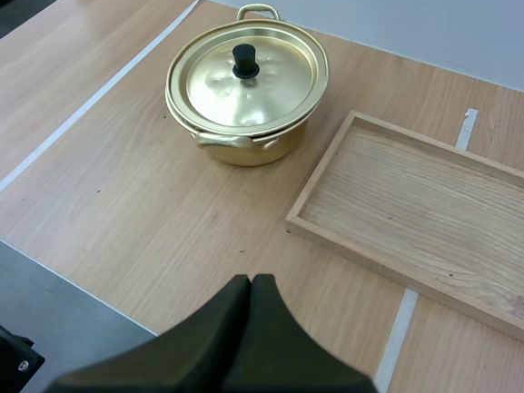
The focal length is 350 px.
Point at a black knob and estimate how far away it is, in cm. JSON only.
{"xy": [245, 69], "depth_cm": 35.3}
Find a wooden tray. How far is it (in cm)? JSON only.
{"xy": [479, 234], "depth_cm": 34.2}
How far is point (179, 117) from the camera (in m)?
0.347
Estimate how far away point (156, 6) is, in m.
0.565
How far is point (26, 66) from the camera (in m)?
0.497
